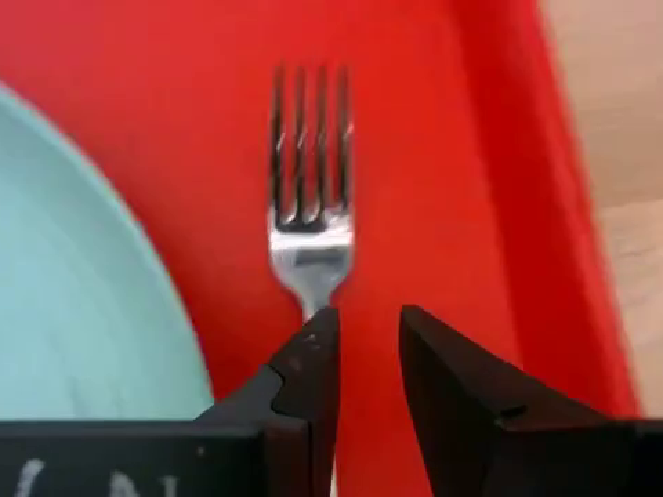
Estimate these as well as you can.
Tell me the distance from the camera to the spot at pixel column 310, row 390. Measure in cm. Answer in JSON.

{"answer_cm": 6.5}

the spot at pixel column 567, row 73 or the spot at pixel column 11, row 366 nearer to camera
Answer in JSON.

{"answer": "spot at pixel column 11, row 366"}

What depth does the camera see the spot at pixel column 380, row 449 at in cm? Answer in JSON.

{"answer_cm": 13.2}

How far apart are the spot at pixel column 593, row 246 and the spot at pixel column 35, row 256 in real space, point to point in cm? Answer in JSON.

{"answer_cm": 15.9}

How much distance separates the camera from the spot at pixel column 210, row 242 in cm? Answer in JSON.

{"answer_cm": 13.6}

The spot at pixel column 380, row 449 and the spot at pixel column 310, row 390: distance in cm? Answer in JSON.

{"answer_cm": 7.9}

How far from the camera would you say the spot at pixel column 35, row 256 is in cm? Answer in JSON.

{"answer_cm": 12.3}

